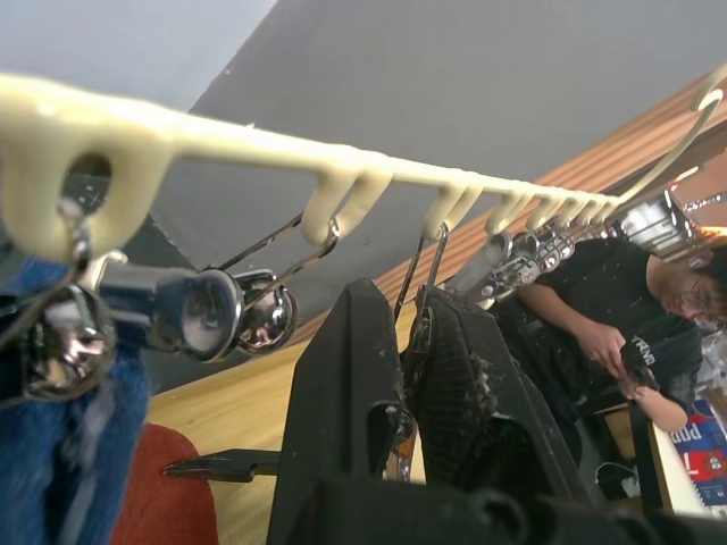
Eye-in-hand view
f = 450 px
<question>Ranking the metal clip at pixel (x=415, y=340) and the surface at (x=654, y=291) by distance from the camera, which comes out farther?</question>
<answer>My answer is the surface at (x=654, y=291).</answer>
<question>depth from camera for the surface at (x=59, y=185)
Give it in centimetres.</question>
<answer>I'd say 6.6 cm.</answer>
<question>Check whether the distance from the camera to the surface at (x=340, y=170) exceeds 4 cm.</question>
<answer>Yes</answer>
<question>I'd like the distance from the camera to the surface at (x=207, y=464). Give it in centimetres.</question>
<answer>Approximately 29.5 cm.</answer>
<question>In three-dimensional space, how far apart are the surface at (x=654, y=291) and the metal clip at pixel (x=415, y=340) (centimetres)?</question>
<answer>~114.8 cm</answer>
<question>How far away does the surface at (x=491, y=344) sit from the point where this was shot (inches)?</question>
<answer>Roughly 2.9 in.</answer>
